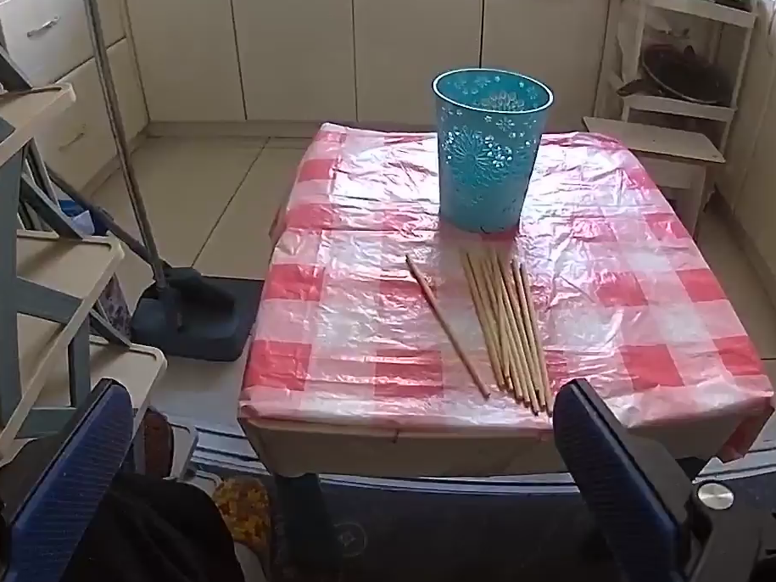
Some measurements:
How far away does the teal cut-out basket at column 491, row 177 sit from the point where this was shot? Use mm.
538 mm.
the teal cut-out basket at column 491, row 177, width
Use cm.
10.8 cm.
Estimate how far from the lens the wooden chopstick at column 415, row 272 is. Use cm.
53.7 cm.
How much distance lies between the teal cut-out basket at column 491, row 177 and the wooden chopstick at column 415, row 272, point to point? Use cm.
13.0 cm.
